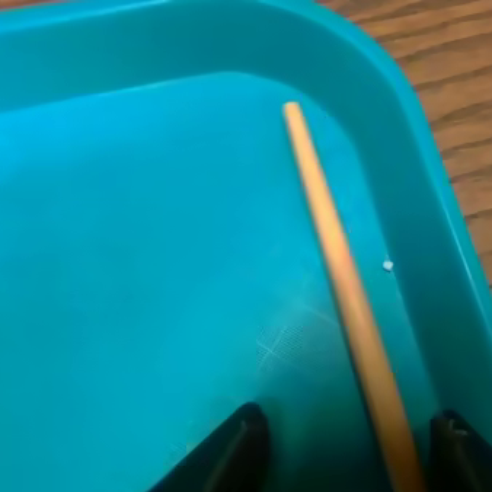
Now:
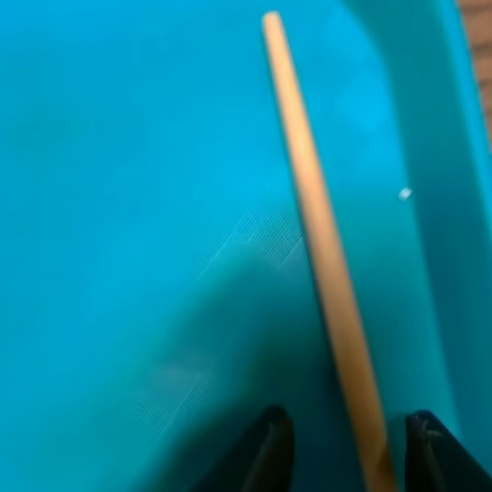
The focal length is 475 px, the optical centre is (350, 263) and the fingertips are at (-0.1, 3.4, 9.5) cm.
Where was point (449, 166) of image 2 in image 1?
[425, 234]
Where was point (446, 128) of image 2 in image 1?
[417, 199]
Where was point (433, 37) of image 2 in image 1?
[393, 117]
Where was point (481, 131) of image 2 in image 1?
[449, 197]
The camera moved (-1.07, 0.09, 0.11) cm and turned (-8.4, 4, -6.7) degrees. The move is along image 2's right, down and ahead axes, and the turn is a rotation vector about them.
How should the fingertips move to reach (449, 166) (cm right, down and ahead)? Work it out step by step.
Match in image 1: (425, 234)
Lens distortion: small
Corrected for the turn = (425, 234) rotated by (8.4, -4, 6.7) degrees = (399, 171)
Parallax in x = 399 - 449 = -50 px
Pixels from centre = 399 - 350 = 49 px
Depth = (focal length × move right - pixels from centre × move ahead) / parallax = (475 × (-1.07) - 49 × 0.11) / (-50) = (-508.25 - 5.39) / (-50) = -513.64 / (-50) = 10.3 cm
Right of the camera = (x - centre x) × depth / focal length = (449 - 350) × 10.3 / 475 = 2.1 cm
Down from the camera = (y - centre y) × depth / focal length = (166 - 263) × 10.3 / 475 = -2.1 cm
Offset = (right, down, depth) - fingertips = (2.1, -2.1, 10.3) - (-0.1, 3.4, 9.5) = (2.2, -5.5, 0.8) cm
Between the fingers? no
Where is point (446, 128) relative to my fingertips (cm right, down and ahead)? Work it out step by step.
Match in image 1: (417, 199)
Lens distortion: small
Corrected for the turn = (417, 199) rotated by (8.4, -4, 6.7) degrees = (396, 134)
Parallax in x = 396 - 446 = -50 px
Pixels from centre = 396 - 350 = 46 px
Depth = (focal length × move right - pixels from centre × move ahead) / parallax = (475 × (-1.07) - 46 × 0.11) / (-50) = (-508.25 - 5.06) / (-50) = -513.31 / (-50) = 10.3 cm
Right of the camera = (x - centre x) × depth / focal length = (446 - 350) × 10.3 / 475 = 2.1 cm
Down from the camera = (y - centre y) × depth / focal length = (128 - 263) × 10.3 / 475 = -2.9 cm
Offset = (right, down, depth) - fingertips = (2.1, -2.9, 10.3) - (-0.1, 3.4, 9.5) = (2.2, -6.3, 0.8) cm
Between the fingers? no
